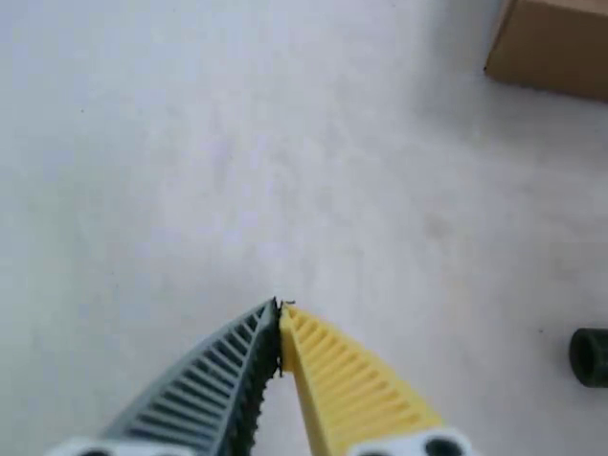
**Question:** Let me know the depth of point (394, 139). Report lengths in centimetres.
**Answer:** About 18.0 centimetres from the camera.

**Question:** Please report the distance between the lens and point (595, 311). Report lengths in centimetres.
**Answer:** 15.1 centimetres from the camera.

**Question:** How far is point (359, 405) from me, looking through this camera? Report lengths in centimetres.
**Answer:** The depth is 9.0 centimetres.

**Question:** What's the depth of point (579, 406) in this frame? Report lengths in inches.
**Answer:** It's 5.6 inches away.

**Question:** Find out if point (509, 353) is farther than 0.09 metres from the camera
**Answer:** yes

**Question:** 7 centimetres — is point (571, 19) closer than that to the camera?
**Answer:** no

